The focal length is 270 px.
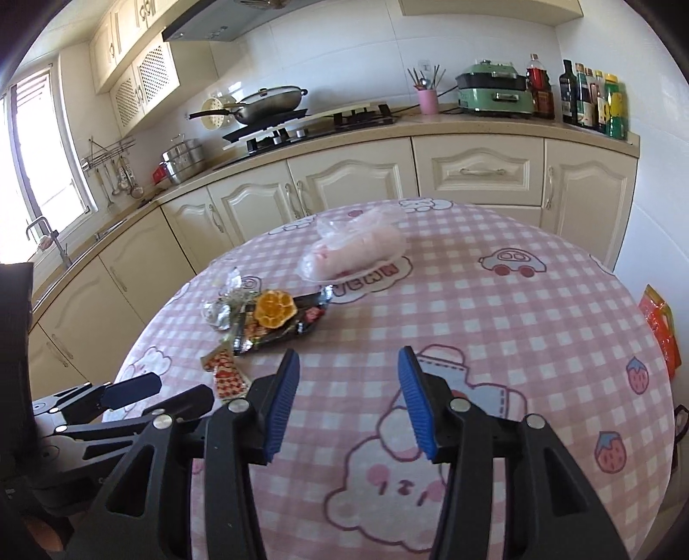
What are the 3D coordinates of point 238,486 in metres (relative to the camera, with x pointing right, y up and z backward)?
(-0.025, -0.046, -0.045)

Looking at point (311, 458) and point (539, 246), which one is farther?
point (539, 246)

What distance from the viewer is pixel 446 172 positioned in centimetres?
68.8

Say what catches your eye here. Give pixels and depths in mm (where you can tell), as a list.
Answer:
- worktop (388, 129): 649 mm
- pan (267, 101): 861 mm
- green appliance (495, 93): 558 mm
- orange peel (276, 308): 230 mm
- pink bag (358, 252): 241 mm
- orange packet (659, 328)

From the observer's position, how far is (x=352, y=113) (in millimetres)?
883

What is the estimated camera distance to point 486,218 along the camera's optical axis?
0.294 m

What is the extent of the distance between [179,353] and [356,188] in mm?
717

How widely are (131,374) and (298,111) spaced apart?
3.921 feet

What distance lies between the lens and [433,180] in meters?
0.715

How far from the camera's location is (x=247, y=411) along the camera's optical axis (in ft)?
0.241

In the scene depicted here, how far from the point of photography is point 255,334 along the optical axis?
0.721 feet

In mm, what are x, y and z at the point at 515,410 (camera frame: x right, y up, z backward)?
(101, -73, -124)

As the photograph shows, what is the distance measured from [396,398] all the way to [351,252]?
13.6 centimetres

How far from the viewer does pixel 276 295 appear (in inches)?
9.25

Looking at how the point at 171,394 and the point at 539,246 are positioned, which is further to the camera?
the point at 539,246

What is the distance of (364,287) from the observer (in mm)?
250

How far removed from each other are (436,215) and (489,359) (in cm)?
22.2

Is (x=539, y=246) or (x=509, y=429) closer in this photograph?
(x=509, y=429)
